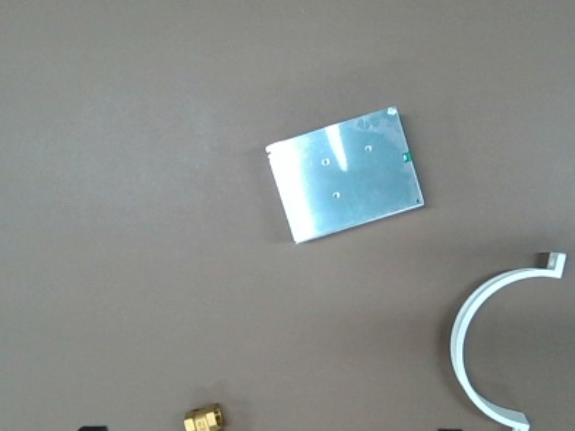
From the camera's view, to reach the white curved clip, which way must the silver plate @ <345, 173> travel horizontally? Right.
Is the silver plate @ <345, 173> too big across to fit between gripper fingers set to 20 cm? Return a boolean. False
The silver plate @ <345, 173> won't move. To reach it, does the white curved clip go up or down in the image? Up.
